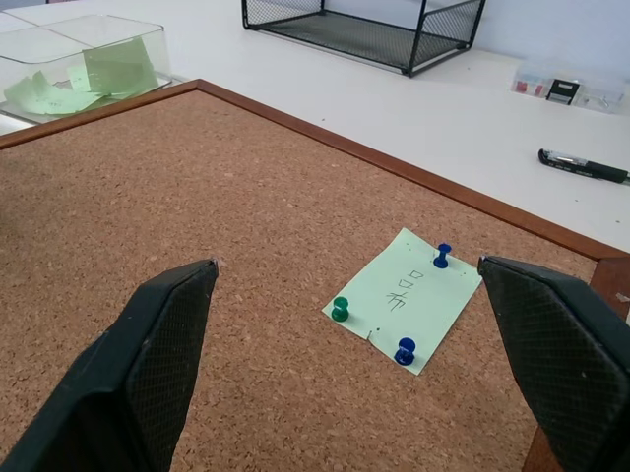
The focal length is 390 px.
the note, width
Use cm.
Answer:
5.1 cm
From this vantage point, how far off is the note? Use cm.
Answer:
18.6 cm
